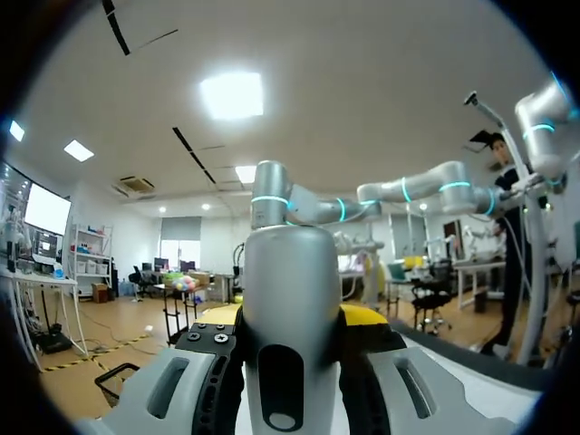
Give an estimate of the distance between the surface at (392, 221) and the surface at (230, 188). Answer in cm. Roughly is fine. Return JSON.
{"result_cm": 486}

Estimate how far from the lens the surface at (433, 268) is. Answer in cm. Roughly is fine. Return JSON.
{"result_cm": 245}

In this picture, how far from the camera is the surface at (230, 188) (cm)? Roughly is fine. Return JSON.
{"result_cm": 395}

What's the distance to the surface at (385, 275) from the camera position (cm)? Roughly is fine. Return JSON.
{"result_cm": 420}

Determine whether the surface at (213, 86) is located at a distance greater than 70 cm from the camera. Return JSON.
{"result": true}

Is the surface at (363, 120) in excess of 400 cm from the lens? Return JSON.
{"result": false}

Which is nearer to us in this shot, the surface at (392, 221) or the surface at (328, 159)? Return JSON.
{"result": "surface at (328, 159)"}

What is the distance between the surface at (385, 275) and the surface at (213, 86), measured point to point (cm)? Roughly is fine. Return JSON.
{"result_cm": 485}

